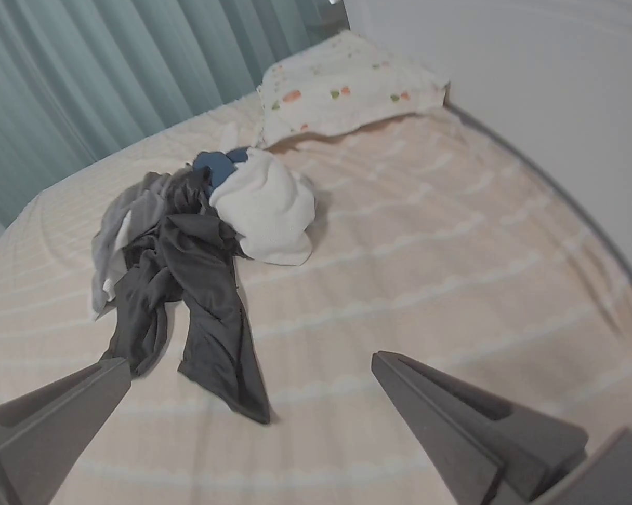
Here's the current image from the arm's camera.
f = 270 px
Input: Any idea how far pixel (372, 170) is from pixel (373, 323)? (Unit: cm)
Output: 28 cm
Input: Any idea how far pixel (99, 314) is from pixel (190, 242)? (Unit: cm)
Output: 23 cm
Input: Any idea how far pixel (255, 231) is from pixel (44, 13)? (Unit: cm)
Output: 185 cm
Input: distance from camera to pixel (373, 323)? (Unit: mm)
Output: Approximately 291 mm.
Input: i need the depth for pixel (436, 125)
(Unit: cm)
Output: 50 cm.
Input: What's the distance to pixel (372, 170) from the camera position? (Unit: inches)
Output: The camera is 18 in from pixel (372, 170).
